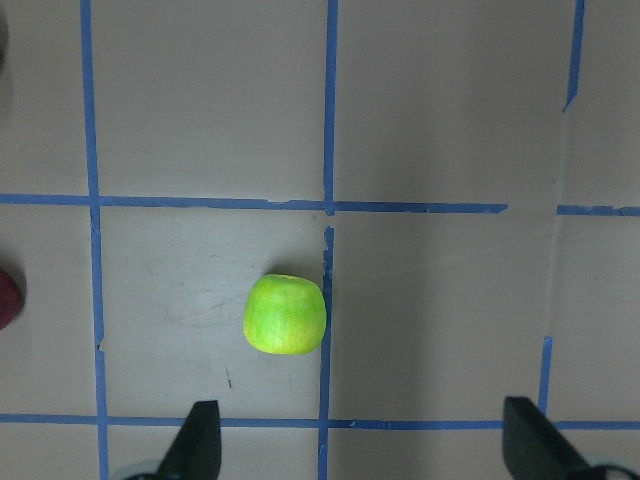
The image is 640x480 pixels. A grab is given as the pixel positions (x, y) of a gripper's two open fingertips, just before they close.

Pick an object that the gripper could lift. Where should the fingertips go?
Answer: [[239, 307], [331, 316]]

